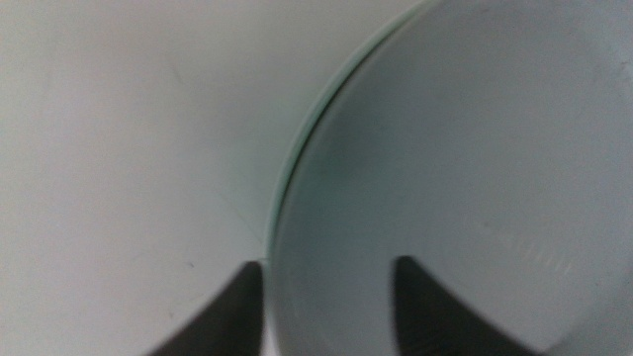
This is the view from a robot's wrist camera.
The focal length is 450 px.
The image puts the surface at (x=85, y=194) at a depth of 14.8cm.
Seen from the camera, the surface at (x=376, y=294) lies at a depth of 18.8cm.
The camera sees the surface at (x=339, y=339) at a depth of 18.9cm.
